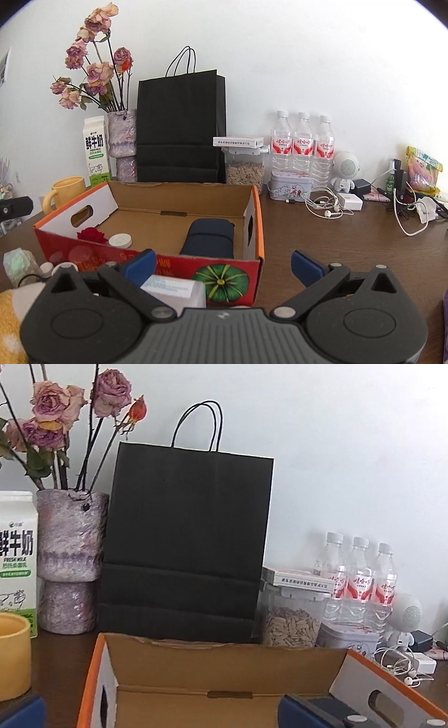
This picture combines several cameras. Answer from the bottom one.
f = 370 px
Q: Given the open red-and-orange cardboard box at column 86, row 712 and the dark brown wooden counter at column 62, row 668, return the one farther from the camera.
A: the dark brown wooden counter
Q: If you measured from the camera, would the point at column 303, row 606 or the point at column 338, row 474 be closer?
A: the point at column 303, row 606
Q: Is the point at column 104, row 487 nearer than 100 cm to the camera or not? Write 1 for yes and 0 for no.
A: 1
Q: closest to cam between the point at column 326, row 658 and the point at column 378, row 366?
A: the point at column 326, row 658
